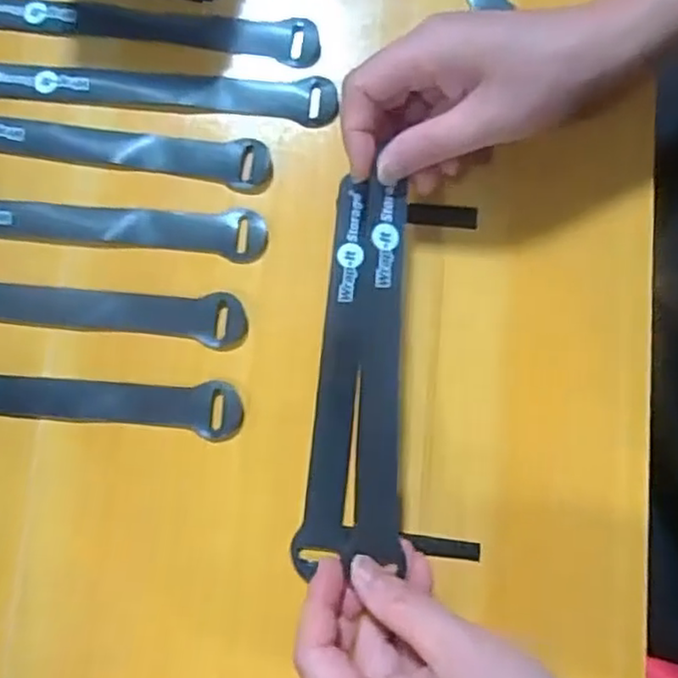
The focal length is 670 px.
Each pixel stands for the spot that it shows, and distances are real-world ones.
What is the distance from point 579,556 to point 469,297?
0.14 metres

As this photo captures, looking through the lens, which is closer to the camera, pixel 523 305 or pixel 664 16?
pixel 664 16

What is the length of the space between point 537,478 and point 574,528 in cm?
2.9

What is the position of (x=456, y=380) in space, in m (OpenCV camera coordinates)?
(0.059, 0.021, 0.342)

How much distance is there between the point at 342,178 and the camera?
13.59 inches

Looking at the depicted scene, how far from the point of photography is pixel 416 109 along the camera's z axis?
1.065 feet

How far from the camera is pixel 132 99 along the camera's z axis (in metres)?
0.36

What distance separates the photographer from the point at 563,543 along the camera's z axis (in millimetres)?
331

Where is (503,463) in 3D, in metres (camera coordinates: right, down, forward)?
(0.081, 0.061, 0.335)

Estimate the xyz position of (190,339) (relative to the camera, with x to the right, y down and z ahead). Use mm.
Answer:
(-76, 0, 342)

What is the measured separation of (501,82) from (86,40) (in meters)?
0.24

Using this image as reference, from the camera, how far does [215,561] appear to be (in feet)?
1.09

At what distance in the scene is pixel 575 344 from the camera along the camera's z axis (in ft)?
1.11

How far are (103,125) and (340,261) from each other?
15.4 cm

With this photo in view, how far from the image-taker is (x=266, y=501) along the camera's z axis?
0.33 metres

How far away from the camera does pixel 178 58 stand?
0.36 meters

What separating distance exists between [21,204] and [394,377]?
22.3cm

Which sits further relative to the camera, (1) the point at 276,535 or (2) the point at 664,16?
(1) the point at 276,535

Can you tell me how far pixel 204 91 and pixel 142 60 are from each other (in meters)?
0.04

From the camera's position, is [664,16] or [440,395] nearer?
[664,16]

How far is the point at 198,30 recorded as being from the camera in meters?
0.36
